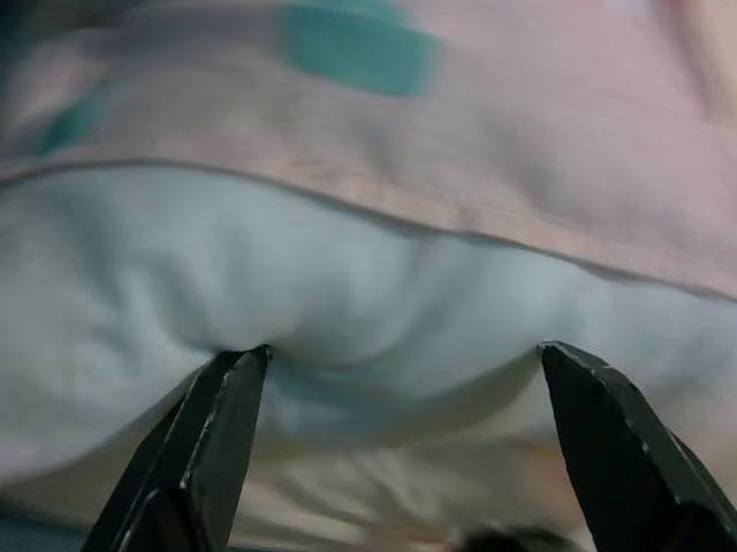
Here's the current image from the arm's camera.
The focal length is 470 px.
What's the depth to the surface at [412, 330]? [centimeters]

Roughly 10 centimeters.

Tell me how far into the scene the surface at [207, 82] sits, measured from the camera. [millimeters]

103 millimeters, roughly.

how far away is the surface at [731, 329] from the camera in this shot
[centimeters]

Roughly 12 centimeters.

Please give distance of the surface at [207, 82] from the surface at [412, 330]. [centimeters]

It's about 7 centimeters.

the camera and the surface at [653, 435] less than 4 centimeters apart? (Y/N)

N

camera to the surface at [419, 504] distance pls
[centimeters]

That's 21 centimeters.

